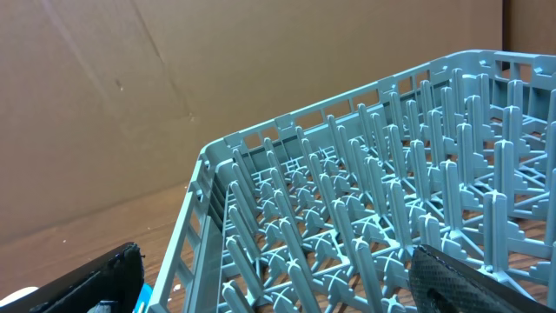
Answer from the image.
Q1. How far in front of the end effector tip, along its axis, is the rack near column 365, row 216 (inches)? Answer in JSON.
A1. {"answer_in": 8.5}

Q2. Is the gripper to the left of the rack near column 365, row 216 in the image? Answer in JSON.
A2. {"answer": true}

